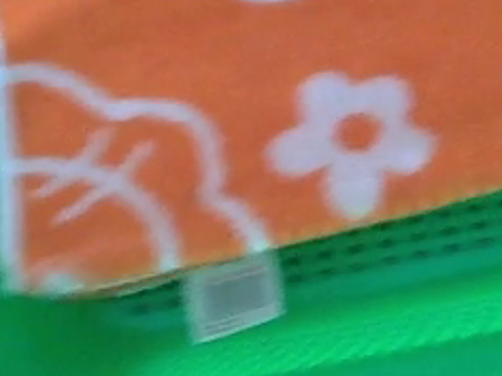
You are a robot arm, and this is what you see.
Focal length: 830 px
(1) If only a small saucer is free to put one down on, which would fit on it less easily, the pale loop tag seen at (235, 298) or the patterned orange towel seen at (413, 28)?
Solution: the patterned orange towel
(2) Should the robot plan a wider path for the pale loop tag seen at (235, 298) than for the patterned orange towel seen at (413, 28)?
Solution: no
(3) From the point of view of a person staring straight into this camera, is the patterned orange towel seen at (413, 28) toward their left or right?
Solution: left
